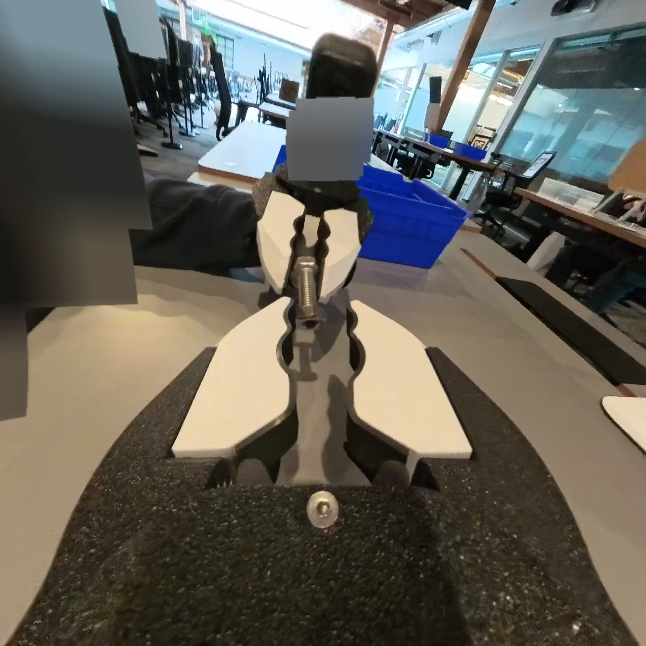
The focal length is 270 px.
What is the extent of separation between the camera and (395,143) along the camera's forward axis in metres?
4.064

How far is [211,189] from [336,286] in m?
0.196

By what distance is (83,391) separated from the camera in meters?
0.171

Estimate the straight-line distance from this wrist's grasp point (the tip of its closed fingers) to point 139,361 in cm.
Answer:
14.9

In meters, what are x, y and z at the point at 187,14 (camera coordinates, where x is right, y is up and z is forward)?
(-2.382, 5.437, 4.779)

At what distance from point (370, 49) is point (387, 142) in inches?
201.34

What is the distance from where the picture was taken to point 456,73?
4.166 meters

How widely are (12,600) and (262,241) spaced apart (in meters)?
0.190

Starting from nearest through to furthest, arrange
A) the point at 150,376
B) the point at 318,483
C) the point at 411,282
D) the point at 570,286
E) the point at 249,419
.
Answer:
the point at 249,419 → the point at 318,483 → the point at 150,376 → the point at 411,282 → the point at 570,286

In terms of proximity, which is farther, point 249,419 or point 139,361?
point 139,361

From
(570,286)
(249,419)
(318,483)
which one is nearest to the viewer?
(249,419)

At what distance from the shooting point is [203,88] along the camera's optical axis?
458.7cm

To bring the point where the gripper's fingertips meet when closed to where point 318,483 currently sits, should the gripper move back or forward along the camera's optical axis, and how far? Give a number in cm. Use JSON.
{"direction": "forward", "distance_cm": 2.1}

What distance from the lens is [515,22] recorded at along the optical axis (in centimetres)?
452.8

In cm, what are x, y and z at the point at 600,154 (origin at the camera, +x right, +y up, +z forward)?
(356.3, 215.8, 348.1)

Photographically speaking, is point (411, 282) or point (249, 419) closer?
point (249, 419)

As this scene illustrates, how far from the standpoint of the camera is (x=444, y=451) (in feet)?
0.203

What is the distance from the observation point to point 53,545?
0.118 m

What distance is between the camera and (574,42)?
12.583 feet

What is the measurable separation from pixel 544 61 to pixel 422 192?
20.259 feet

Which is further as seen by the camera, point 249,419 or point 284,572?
point 249,419

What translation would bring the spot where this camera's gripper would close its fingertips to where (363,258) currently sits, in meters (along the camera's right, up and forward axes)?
(0.066, 0.094, 0.296)

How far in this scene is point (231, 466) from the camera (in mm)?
62

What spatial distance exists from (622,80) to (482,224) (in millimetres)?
2089

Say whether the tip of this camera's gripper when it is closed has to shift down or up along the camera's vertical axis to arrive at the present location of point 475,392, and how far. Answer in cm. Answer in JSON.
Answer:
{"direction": "down", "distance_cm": 3.0}

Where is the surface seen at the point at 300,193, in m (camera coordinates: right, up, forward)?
(-0.017, 0.102, 0.214)

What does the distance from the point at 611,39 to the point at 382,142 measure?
296.6 cm
